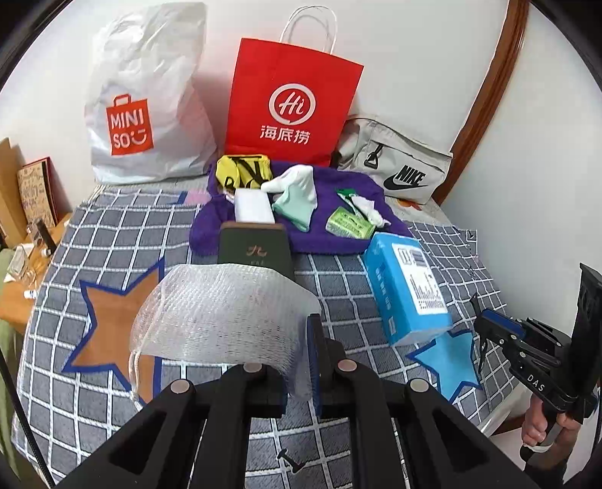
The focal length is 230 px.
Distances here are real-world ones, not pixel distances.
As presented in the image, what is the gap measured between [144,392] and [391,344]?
0.293 meters

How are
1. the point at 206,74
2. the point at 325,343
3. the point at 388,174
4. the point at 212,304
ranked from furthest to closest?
1. the point at 388,174
2. the point at 206,74
3. the point at 212,304
4. the point at 325,343

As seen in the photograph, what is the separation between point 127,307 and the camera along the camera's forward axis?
207mm

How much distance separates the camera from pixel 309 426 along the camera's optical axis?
0.592ft

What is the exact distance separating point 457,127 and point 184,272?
0.867 meters

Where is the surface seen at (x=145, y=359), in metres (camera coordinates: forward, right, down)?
(0.179, -0.159, 0.114)

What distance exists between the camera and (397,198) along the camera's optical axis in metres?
0.565

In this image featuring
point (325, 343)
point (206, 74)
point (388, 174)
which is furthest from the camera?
point (388, 174)

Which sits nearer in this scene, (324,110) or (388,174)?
(324,110)

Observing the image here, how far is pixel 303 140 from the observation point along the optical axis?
0.436 meters

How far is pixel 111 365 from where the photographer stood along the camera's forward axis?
15.7 centimetres

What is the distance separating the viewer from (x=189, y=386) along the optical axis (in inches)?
2.42

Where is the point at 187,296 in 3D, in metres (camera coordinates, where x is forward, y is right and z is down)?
(0.121, -0.066, 0.029)

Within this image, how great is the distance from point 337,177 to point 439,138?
0.453 metres

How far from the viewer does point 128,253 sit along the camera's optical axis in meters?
0.256

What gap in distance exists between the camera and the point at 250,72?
12.51 inches

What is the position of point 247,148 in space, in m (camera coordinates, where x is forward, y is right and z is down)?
(0.431, -0.106, -0.193)

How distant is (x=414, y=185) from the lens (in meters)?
0.536

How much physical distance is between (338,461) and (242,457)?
208 millimetres

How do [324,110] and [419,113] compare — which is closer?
[324,110]

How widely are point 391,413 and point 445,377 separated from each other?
291 mm

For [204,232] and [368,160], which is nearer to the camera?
[204,232]

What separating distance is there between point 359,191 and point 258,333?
0.438 meters
